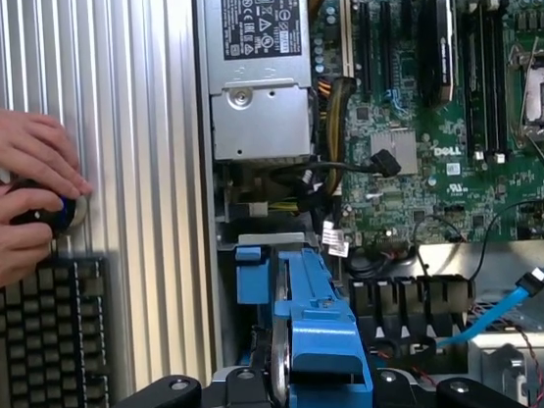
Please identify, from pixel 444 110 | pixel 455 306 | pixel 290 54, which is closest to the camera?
pixel 290 54

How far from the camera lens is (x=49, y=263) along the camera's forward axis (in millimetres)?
414

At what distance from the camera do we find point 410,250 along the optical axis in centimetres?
40.6

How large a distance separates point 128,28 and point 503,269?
18.93 inches

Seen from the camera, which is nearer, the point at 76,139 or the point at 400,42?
the point at 400,42

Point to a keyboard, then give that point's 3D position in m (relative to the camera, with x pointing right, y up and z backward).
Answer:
[46, 342], at (-0.237, -0.146, -0.405)

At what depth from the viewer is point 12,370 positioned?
0.41 metres

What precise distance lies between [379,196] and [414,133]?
70 millimetres

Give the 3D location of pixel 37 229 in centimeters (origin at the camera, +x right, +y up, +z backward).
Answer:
(-22.0, -2.4, -36.2)

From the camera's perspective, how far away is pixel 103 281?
1.388ft

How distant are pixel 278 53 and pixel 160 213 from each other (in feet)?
0.82

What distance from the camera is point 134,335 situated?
43.6cm

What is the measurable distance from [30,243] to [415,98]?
397mm

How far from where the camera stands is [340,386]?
3.77 inches

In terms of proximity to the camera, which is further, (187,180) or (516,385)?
(187,180)

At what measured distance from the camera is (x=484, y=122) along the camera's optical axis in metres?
0.35

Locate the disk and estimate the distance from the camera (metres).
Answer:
(280,342), 0.113 metres

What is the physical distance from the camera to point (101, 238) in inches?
17.15

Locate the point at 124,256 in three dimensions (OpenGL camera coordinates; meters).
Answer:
(-0.165, -0.059, -0.435)
